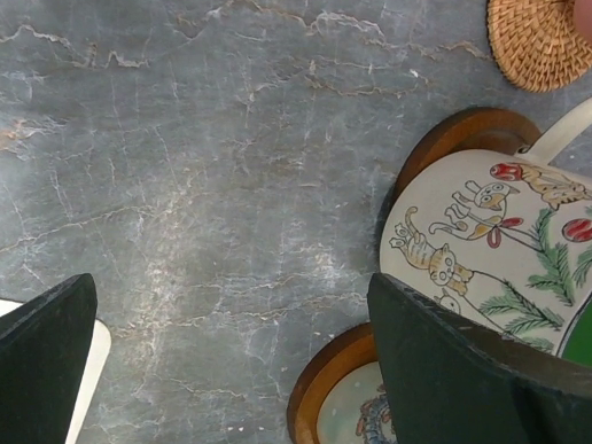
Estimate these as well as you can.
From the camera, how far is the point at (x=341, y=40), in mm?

240

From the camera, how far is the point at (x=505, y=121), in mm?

288

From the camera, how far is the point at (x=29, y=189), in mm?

197

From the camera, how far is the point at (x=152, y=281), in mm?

236

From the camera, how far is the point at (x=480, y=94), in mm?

289

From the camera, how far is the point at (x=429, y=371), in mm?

105

